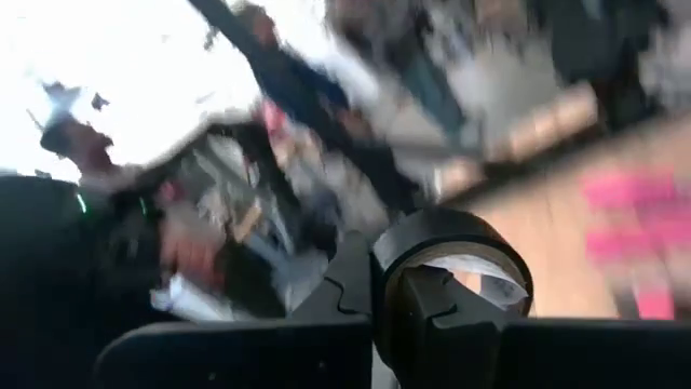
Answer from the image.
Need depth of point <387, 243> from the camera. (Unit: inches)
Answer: 3.6 in.
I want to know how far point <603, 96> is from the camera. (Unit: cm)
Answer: Estimated at 46.5 cm.
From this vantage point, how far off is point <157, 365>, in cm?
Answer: Roughly 3.6 cm from the viewpoint.
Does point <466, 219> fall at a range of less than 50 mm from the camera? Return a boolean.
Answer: False
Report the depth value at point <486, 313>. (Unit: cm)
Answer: Roughly 6.0 cm from the viewpoint.
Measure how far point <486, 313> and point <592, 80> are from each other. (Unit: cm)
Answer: roughly 51.4 cm
